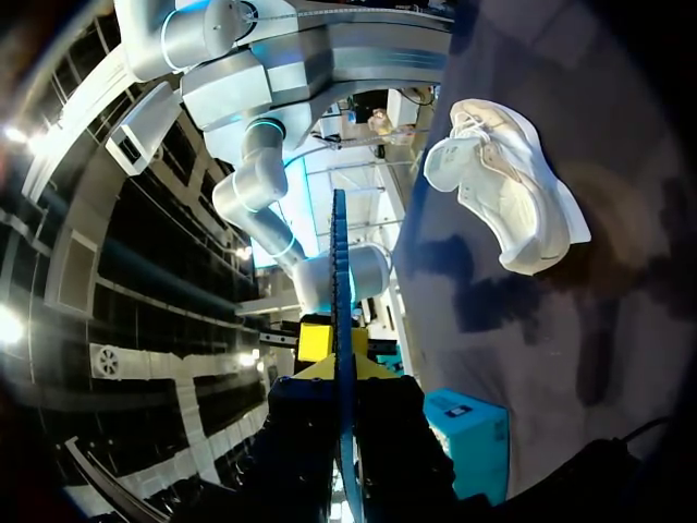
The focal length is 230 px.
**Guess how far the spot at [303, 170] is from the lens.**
About 82in.

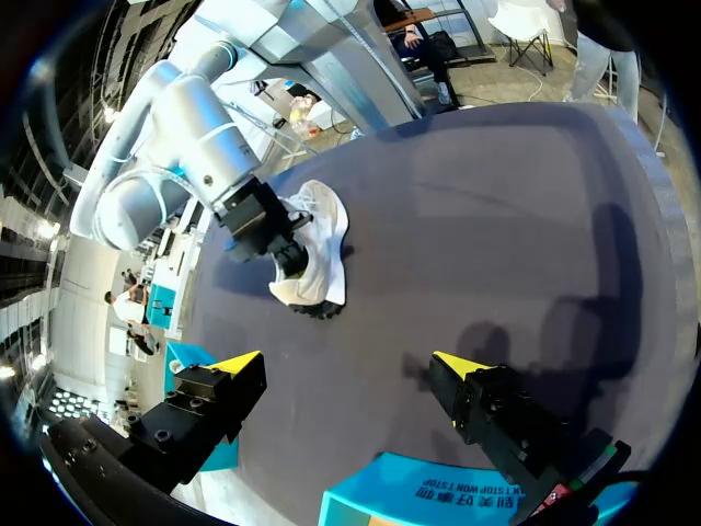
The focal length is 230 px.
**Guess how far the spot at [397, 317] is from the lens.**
About 13in.

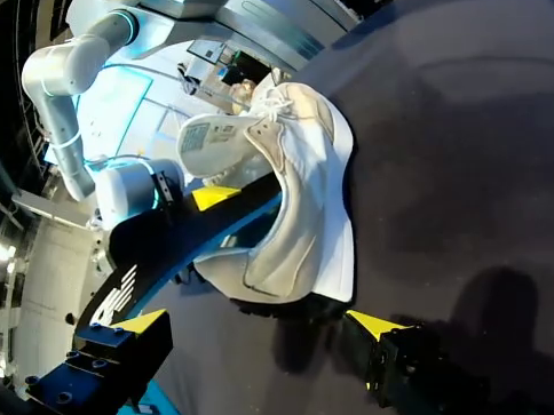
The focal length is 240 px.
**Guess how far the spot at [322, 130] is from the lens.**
About 9in.

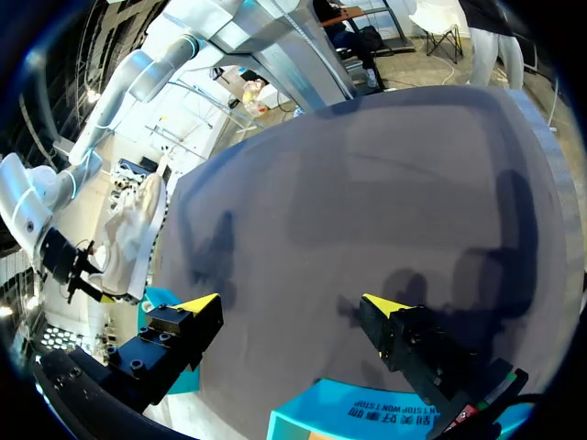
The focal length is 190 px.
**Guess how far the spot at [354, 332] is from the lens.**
About 11in.

